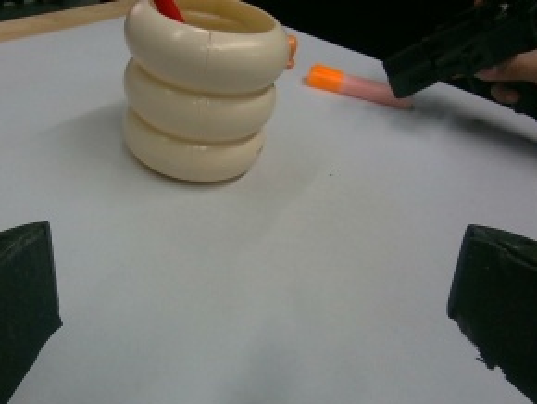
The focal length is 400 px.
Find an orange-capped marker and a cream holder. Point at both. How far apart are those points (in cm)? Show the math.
Orange-capped marker: at (324, 78), depth: about 43.5 cm
Cream holder: at (208, 62), depth: about 21.6 cm
Gap in the image plane: about 14.1 cm
Depth gap = 43.5 - 21.6 = 21.9 cm
Straight-line distance = sqrt(gap in the image plane^2 + depth gap^2) = sqrt(14.1^2 + 21.9^2) = 26.0 cm
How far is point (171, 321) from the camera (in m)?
0.194
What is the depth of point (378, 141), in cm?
37.3
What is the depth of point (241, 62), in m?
0.219
